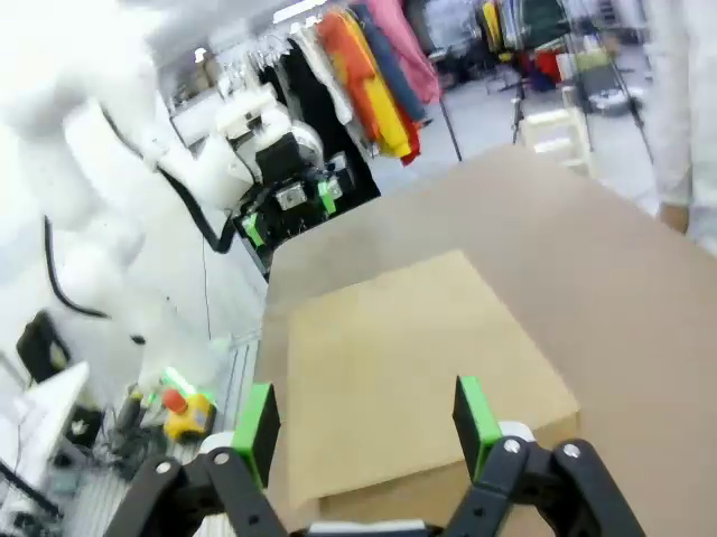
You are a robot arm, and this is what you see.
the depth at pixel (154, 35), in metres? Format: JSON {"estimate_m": 3.556}
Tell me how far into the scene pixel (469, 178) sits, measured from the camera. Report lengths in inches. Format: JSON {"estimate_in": 30.7}
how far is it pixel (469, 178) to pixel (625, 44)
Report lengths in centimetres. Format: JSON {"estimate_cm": 574.4}
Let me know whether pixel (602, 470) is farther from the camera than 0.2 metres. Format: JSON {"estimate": false}
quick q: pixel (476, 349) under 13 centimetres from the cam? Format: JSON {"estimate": false}
